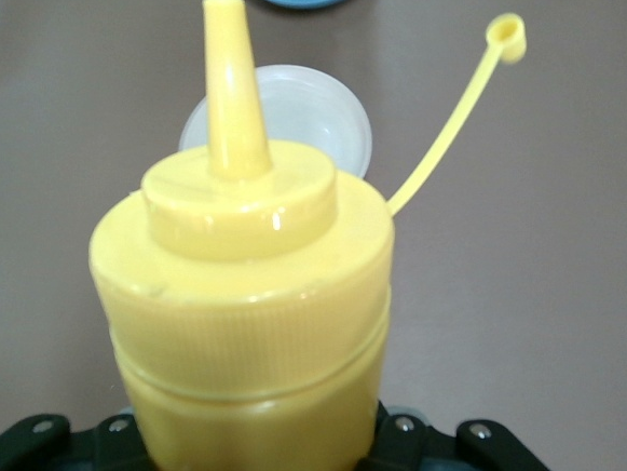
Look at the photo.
**Need depth of the spot at pixel (154, 411) from the camera. Tell me briefly.**
The spot at pixel (154, 411) sits 7.7 cm from the camera.

**Between the spot at pixel (521, 160) and the spot at pixel (176, 186), which is further from where the shot was taken? Use a full sentence.**
Comparing the spot at pixel (176, 186) with the spot at pixel (521, 160), the object at greater depth is the spot at pixel (521, 160).

**Tell me how far into the scene the spot at pixel (179, 135) sits, measured from the camera. Use a full sentence.**
Measured from the camera, the spot at pixel (179, 135) is 47.8 cm away.

**How far would I have to move to get from the spot at pixel (420, 310) to the spot at pixel (504, 366) in a straight line? Use a full sentence.**
The distance of the spot at pixel (420, 310) from the spot at pixel (504, 366) is about 8.5 cm.

